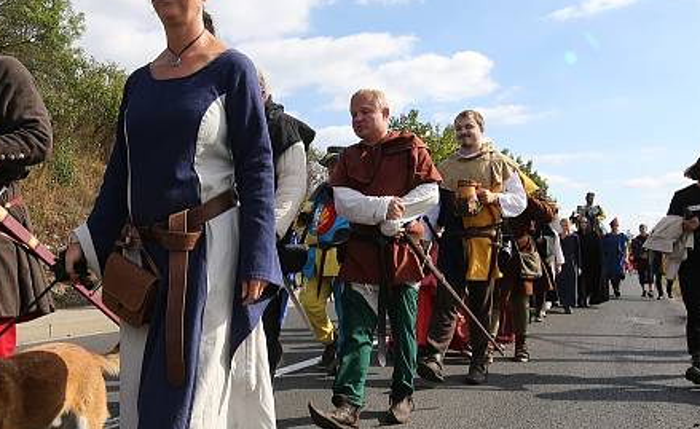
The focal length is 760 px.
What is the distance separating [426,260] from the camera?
5.26 meters

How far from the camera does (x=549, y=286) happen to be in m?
11.1

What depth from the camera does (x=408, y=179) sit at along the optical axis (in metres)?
5.04

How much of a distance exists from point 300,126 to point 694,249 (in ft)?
14.4

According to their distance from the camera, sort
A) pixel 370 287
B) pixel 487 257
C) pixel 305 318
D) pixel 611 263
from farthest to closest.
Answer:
1. pixel 611 263
2. pixel 487 257
3. pixel 370 287
4. pixel 305 318

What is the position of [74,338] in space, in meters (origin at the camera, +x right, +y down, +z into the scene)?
(-3.68, 1.66, 9.90)

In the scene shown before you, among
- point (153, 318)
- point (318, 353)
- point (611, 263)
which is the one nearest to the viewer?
point (153, 318)

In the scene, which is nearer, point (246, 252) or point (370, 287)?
point (246, 252)

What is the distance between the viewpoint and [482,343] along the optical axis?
265 inches

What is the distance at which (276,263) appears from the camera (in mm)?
2680

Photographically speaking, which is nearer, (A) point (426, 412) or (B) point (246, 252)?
(B) point (246, 252)

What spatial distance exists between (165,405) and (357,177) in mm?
2906

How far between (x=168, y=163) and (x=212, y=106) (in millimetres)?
250

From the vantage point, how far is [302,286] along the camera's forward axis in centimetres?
800

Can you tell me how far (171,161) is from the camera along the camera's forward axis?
103 inches

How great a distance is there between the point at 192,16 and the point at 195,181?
602mm

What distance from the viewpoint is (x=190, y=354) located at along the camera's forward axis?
2.50m

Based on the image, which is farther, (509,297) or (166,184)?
(509,297)

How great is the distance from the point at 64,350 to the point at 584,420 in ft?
11.4

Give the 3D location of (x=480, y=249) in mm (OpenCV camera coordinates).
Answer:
(1172, 324, 6956)

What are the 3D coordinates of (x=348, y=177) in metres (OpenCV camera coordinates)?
(-0.02, -0.24, 5.19)

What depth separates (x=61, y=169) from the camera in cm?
1922

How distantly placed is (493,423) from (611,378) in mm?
2360
